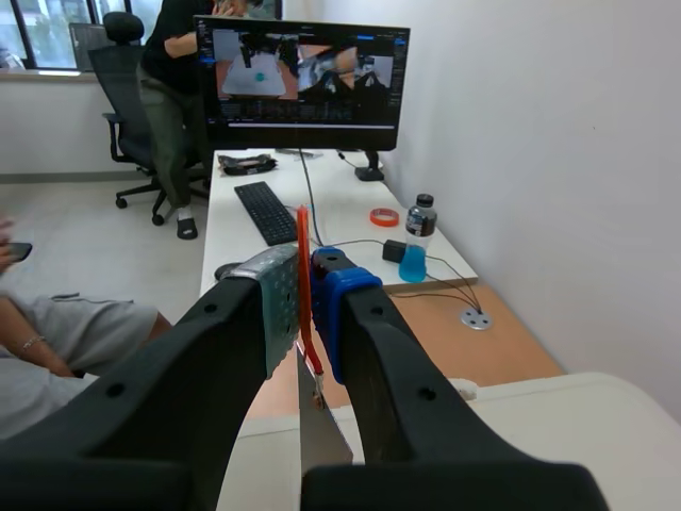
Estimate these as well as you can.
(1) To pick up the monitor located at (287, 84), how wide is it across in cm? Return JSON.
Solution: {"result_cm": 34.5}
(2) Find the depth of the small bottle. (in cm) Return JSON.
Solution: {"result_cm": 94.0}
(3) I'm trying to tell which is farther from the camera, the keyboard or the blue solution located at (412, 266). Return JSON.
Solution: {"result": "keyboard"}
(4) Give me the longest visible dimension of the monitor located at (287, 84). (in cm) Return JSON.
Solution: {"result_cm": 58.4}
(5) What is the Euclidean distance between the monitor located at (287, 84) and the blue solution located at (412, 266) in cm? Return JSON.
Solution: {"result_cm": 64.3}
